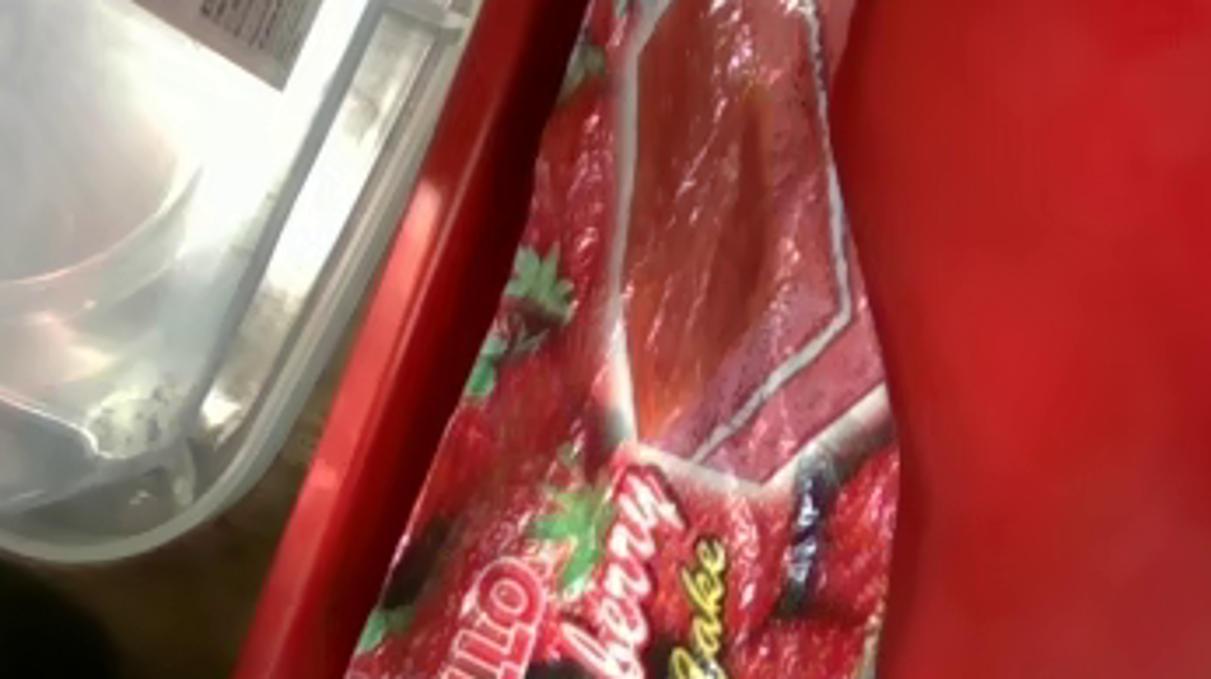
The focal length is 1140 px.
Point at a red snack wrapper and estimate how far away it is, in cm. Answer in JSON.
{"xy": [635, 593], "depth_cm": 11.9}
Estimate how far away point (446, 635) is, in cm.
12.1
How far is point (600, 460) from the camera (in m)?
0.120
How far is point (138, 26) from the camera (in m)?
0.128
